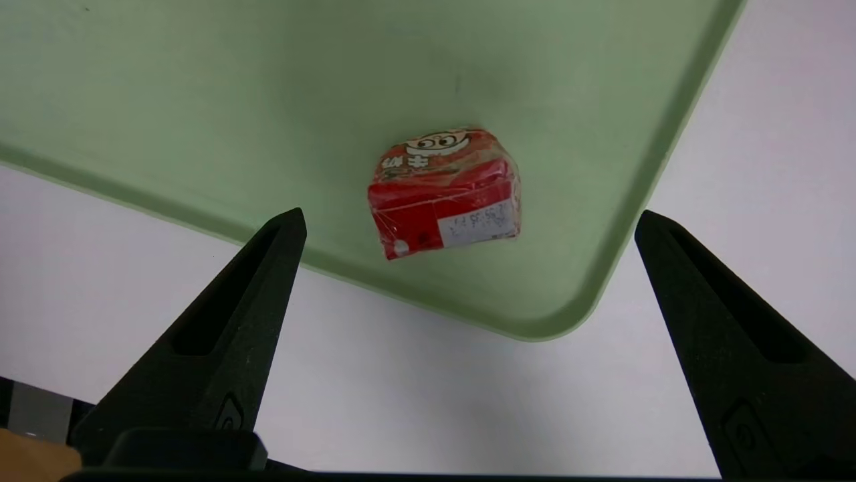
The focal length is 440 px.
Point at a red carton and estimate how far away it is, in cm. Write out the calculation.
Position in the image: (444, 189)
Edge pixels: (370, 204), (518, 176)
Size in the image = √((518 − 370)² + (204 − 176)²) = 151 px
True size ≈ 4.8 cm
Distance from the camera = focal length × true size / size in the image = 440 × 4.8 / 151 = 14.0 cm
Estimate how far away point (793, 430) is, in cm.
6.4
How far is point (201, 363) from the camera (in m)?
0.07
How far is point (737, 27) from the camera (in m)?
0.20
